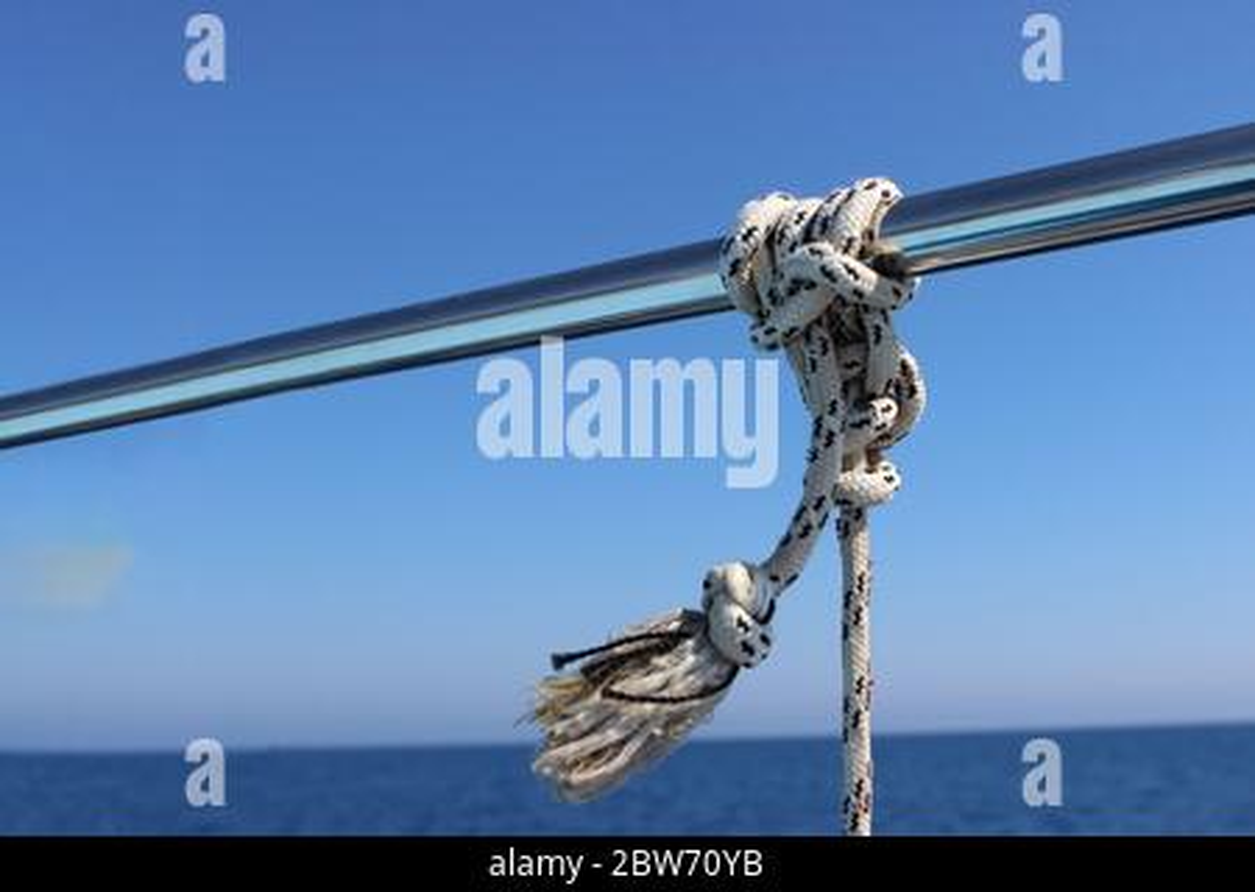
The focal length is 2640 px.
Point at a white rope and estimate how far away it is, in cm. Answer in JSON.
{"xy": [846, 475], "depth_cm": 91.0}
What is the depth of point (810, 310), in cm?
91.4
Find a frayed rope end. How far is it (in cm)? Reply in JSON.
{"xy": [626, 703], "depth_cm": 88.3}
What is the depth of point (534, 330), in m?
0.888
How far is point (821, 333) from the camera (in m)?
0.926
